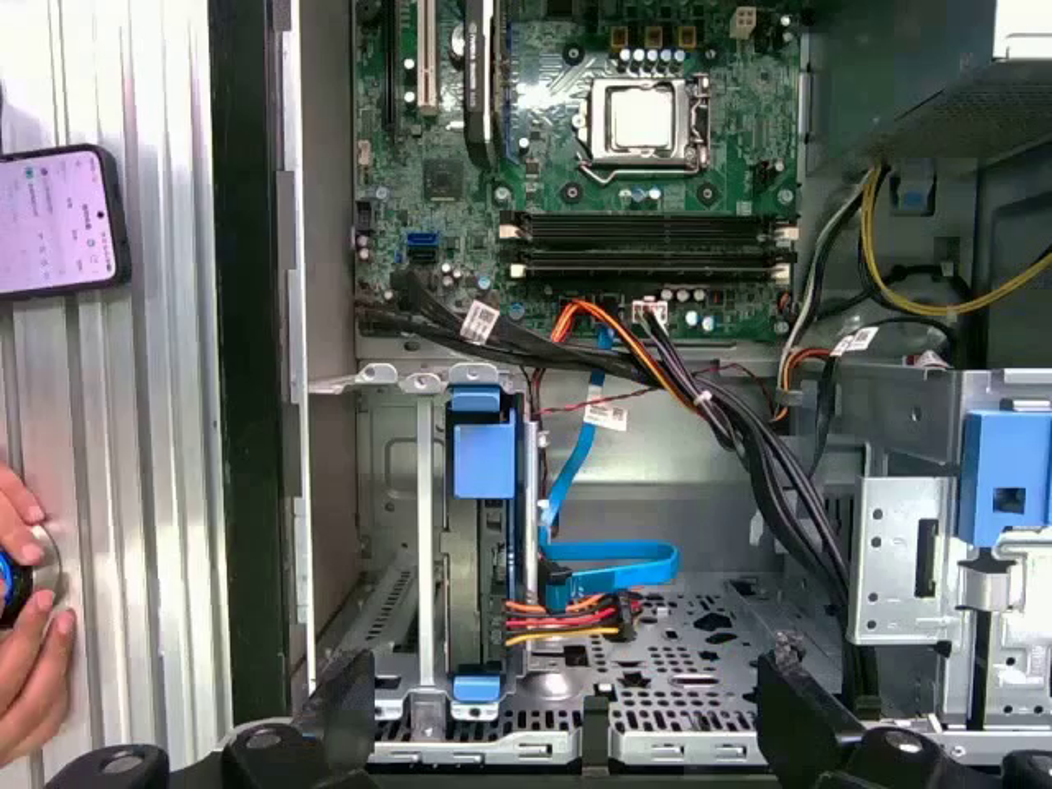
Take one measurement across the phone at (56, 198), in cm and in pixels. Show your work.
Real size ≈ 7.5 cm
Endpoints: (51, 149), (67, 289)
Size in pixels = √((67 − 51)² + (289 − 149)²) = 141 px
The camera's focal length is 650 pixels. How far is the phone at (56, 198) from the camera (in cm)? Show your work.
Distance = focal length × real size ÷ size in pixels = 650 × 7.5 ÷ 141 = 34.6 cm
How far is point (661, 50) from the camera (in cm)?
32.0
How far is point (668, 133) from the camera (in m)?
0.315
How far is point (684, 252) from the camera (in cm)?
31.7
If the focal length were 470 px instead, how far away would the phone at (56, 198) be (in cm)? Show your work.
Distance = focal length × real size ÷ size in pixels = 470 × 7.5 ÷ 141 = 25.0 cm
